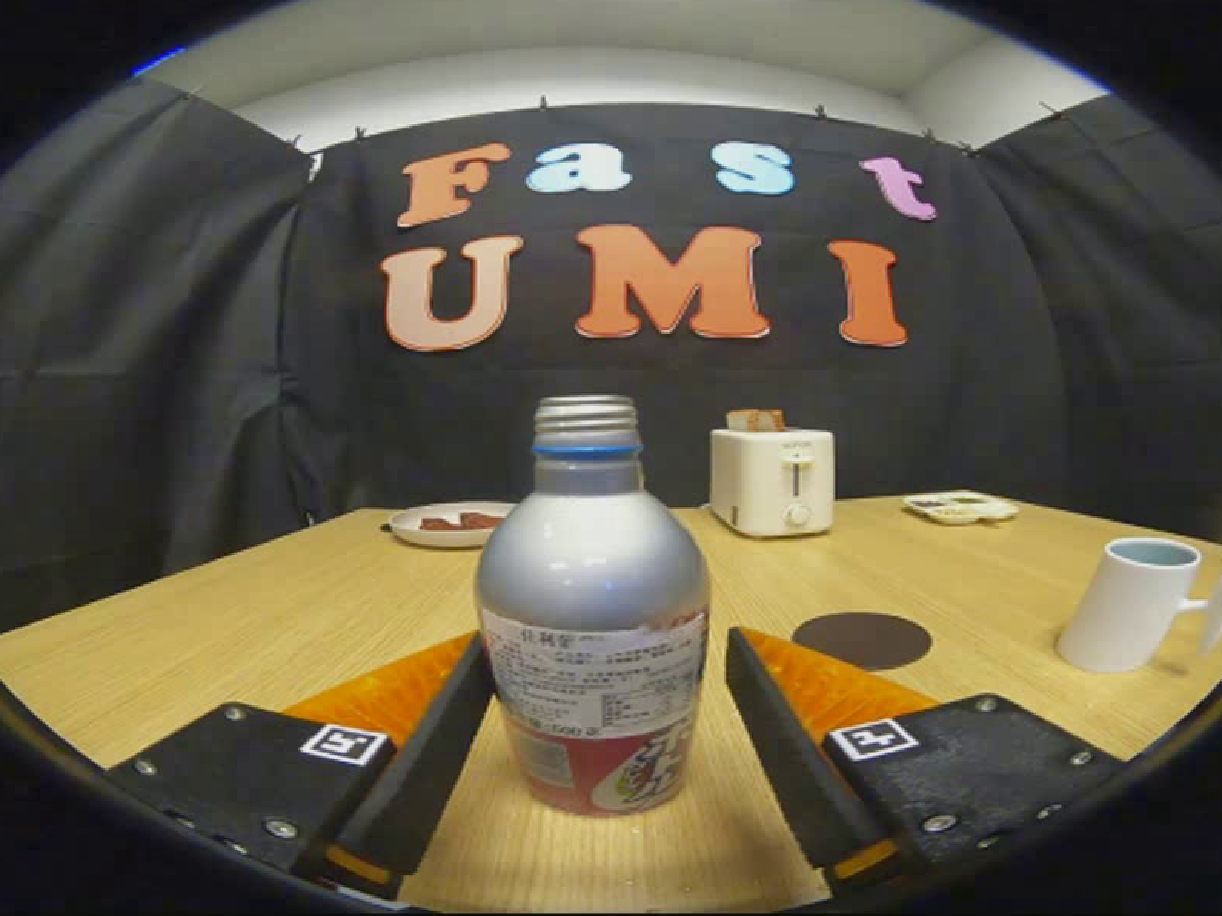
Q: The silver bottle: how wide?
A: 6.3 centimetres
Q: Which of these two is further from the camera: the silver bottle, the dark round coaster at pixel (x=878, y=641)?
A: The dark round coaster
Q: So how far away from us is the white toaster in this picture?
A: 56.1 centimetres
